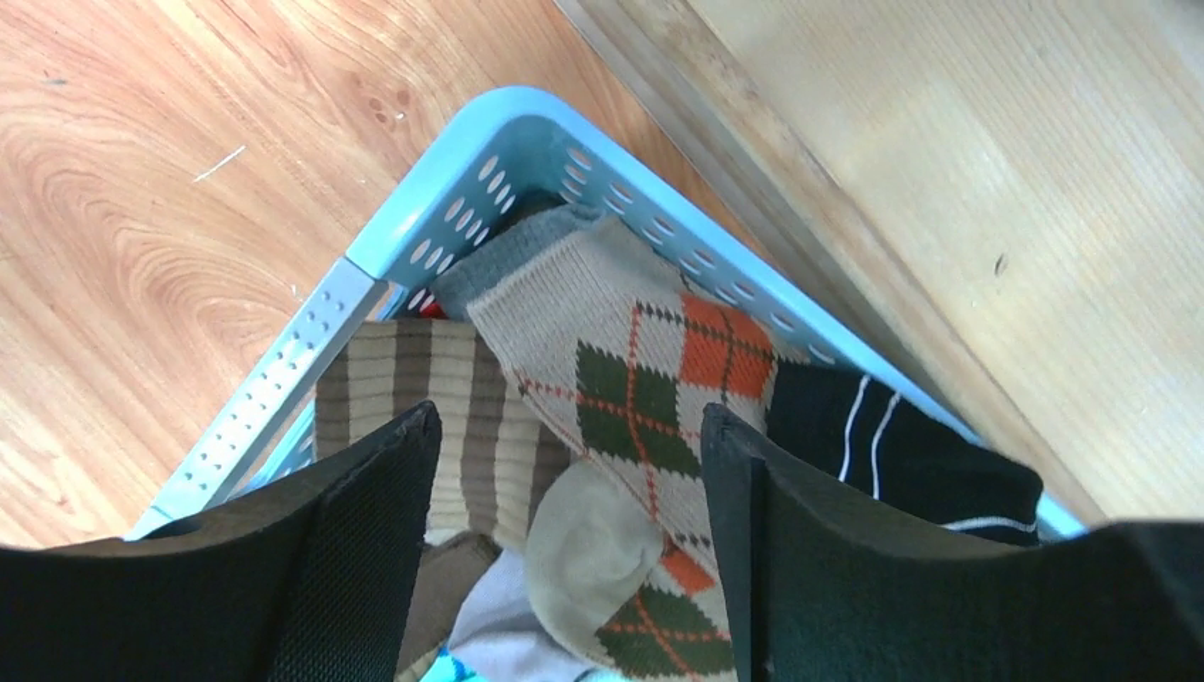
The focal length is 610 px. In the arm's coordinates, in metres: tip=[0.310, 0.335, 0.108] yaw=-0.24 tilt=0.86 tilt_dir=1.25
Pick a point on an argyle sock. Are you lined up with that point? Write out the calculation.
Argyle sock: at (626, 377)
Where the gripper would land if it went straight down: (567, 405)
Error right in the image ≈ 0.017 m
Error up in the image ≈ 0.008 m
Image right, in the arm's axes = (cos(yaw), sin(yaw)) = (cos(-0.24), sin(-0.24)) = (0.971, -0.238)
Image up, in the arm's axes = (-sin(yaw), cos(yaw)) = (0.238, 0.971)
Move = error right · image right + error up · image up = 0.017 · (0.971, -0.238) + 0.008 · (0.238, 0.971) = (0.018, 0.004) m
New position = tip + move = (0.310, 0.335) + (0.018, 0.004) = (0.328, 0.339) m
Distance to move = √(0.018² + 0.004²) = 0.018 m
Lined up (within 0.02 m)? 0.018 < 0.02, so yes
